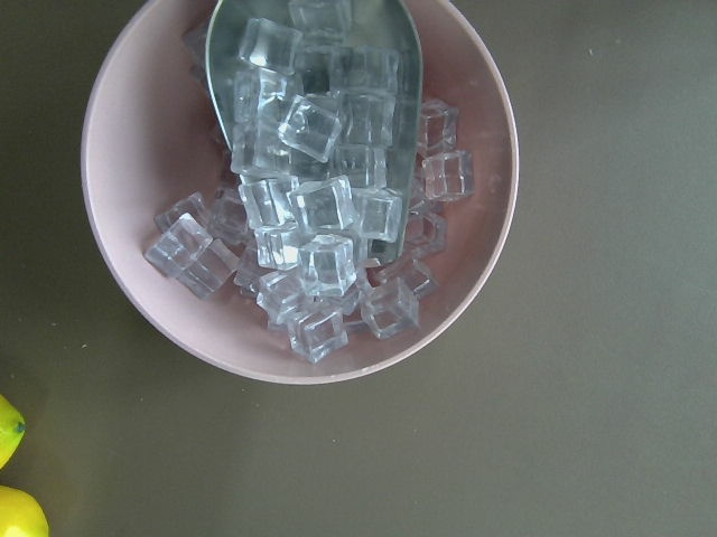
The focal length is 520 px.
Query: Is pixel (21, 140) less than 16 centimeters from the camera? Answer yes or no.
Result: no
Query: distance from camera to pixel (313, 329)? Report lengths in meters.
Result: 0.260
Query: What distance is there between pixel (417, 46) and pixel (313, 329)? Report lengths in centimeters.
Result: 13.9
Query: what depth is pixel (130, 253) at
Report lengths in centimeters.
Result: 25.8
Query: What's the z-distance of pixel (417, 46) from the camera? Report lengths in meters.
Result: 0.213
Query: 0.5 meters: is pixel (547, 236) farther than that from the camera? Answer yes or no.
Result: no
